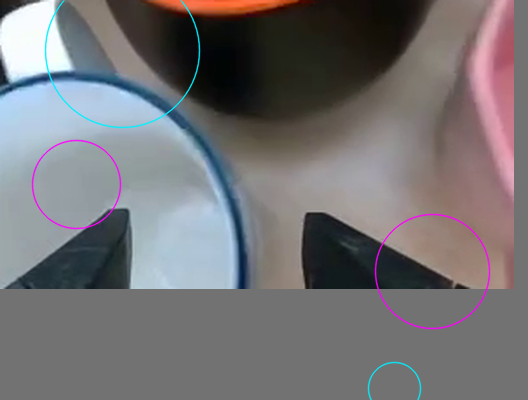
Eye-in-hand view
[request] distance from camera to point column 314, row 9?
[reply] Around 0.119 metres.
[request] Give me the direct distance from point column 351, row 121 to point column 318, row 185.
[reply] Close to 0.027 metres.
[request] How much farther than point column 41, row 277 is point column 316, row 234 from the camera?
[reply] Just about 0.029 metres.
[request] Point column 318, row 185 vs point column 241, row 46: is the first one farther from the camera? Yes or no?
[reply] yes
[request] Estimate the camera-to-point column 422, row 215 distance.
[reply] 0.211 metres, roughly.
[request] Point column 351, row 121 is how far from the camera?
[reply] That's 0.219 metres.
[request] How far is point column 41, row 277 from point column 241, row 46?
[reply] I get 0.072 metres.
